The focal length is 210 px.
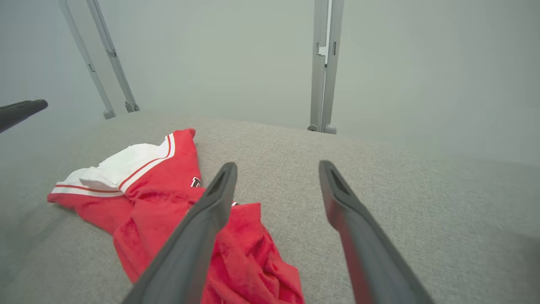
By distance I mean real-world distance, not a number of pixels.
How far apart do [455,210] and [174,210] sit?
1.022ft

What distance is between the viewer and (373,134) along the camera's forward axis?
683mm

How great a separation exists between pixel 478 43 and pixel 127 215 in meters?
0.767

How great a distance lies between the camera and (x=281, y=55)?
0.669 metres

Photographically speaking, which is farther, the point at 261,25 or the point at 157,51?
the point at 157,51

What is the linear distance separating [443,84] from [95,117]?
53.49 inches

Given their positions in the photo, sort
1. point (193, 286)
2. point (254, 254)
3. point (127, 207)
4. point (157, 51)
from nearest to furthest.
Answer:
point (193, 286)
point (254, 254)
point (127, 207)
point (157, 51)

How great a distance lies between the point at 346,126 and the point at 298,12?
383 millimetres

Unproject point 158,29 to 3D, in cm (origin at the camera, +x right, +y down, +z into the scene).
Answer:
(-44.8, -48.7, 81.9)

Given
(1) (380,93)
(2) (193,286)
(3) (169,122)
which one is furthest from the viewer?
(1) (380,93)

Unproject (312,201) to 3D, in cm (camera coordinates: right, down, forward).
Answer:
(5.3, 6.2, 25.6)

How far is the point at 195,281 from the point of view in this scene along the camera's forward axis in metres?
0.062

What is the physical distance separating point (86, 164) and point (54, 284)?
22.9 centimetres

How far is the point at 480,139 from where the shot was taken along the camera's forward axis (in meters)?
0.558

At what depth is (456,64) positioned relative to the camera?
502 mm

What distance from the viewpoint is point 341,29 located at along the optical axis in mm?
575

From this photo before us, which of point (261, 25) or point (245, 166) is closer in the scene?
point (245, 166)

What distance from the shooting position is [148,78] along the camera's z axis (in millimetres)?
987

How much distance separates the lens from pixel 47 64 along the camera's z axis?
76.8 cm

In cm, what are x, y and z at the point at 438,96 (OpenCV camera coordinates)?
(45.7, -14.8, 55.4)

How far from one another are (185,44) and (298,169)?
0.757 m

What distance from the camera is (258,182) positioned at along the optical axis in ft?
0.951

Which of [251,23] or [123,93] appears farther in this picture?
[123,93]
